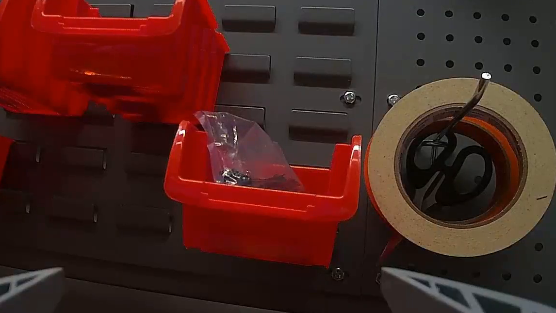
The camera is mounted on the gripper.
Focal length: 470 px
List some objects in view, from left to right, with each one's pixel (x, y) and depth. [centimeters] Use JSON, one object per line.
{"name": "clear plastic bag", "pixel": [241, 153], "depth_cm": 30.4}
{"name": "red plastic bin", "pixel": [276, 225], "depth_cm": 25.3}

